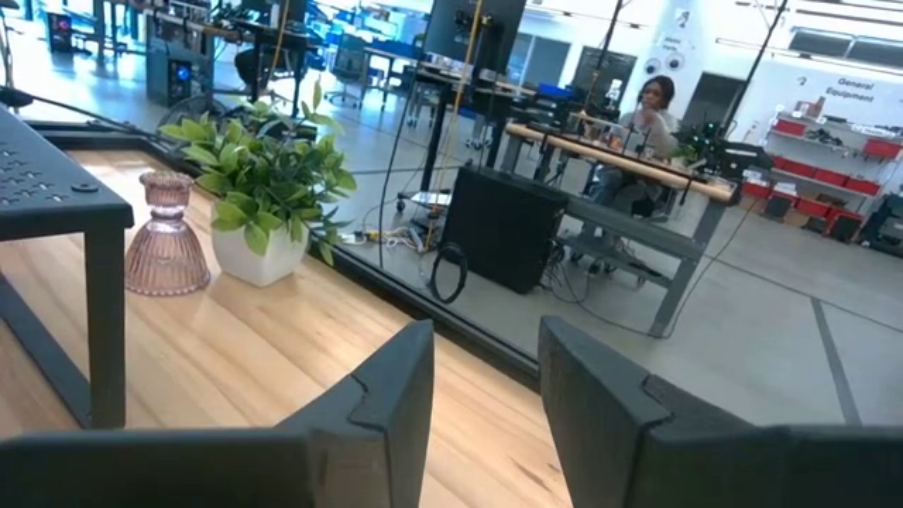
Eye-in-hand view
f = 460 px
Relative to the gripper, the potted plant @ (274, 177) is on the left.
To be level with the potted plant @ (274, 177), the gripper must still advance 11.3 in.
